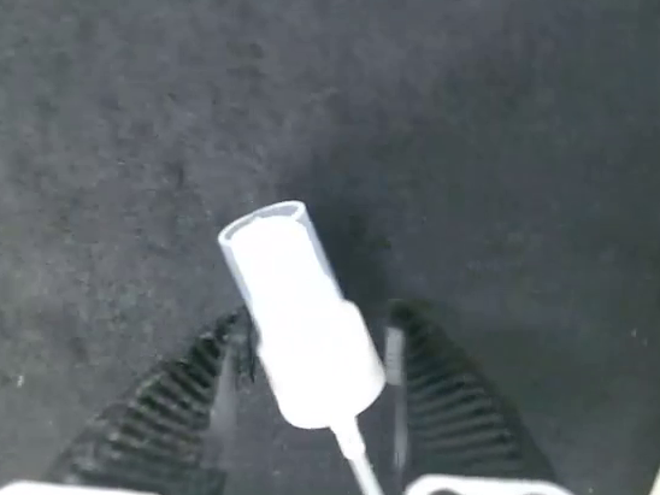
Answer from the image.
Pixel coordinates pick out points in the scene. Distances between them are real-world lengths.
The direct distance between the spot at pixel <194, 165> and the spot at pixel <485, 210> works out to 63 millimeters.
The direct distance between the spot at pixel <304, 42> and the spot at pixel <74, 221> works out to 63 millimeters.
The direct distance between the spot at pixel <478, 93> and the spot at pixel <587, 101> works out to 21 millimeters.
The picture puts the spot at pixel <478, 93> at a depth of 111 millimeters.
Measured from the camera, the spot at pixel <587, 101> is 111 millimeters away.
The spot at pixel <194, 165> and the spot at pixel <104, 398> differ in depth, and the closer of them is the spot at pixel <194, 165>.
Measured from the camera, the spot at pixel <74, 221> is 119 millimeters away.
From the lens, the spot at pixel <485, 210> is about 120 millimeters away.
